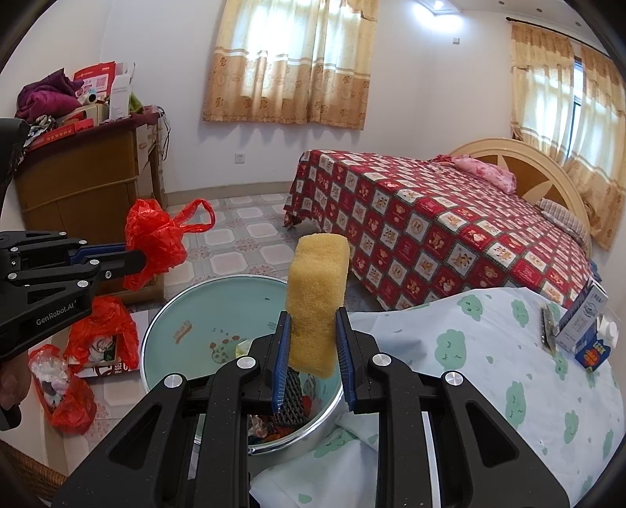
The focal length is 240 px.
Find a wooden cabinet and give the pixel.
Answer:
[82,184]

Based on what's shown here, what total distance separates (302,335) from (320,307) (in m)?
0.017

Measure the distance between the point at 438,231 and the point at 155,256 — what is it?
72.4cm

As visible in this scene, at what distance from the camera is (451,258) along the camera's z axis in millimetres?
633

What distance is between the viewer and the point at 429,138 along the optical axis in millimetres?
2478

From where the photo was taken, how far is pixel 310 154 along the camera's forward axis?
1268 millimetres

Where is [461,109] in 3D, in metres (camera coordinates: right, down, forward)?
(1.740, -1.689, 1.979)

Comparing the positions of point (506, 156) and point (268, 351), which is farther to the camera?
point (506, 156)

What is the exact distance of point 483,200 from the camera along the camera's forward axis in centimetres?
98.1

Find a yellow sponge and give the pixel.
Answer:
(317, 297)

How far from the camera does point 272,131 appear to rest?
188.1 cm

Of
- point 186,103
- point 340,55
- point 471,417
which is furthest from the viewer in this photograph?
point 340,55

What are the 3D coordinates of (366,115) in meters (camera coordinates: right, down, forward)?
(0.594, -1.479, 2.163)

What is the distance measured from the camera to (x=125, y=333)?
2.136ft

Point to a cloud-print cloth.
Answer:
[489, 371]

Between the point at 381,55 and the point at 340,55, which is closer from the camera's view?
the point at 340,55

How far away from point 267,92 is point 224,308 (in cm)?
190.6

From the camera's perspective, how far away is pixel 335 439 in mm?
206

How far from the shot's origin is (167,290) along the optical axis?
1.037 m

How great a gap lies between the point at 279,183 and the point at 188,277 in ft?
4.531

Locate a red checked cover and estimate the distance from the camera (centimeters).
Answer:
(450, 235), 62.5 centimeters
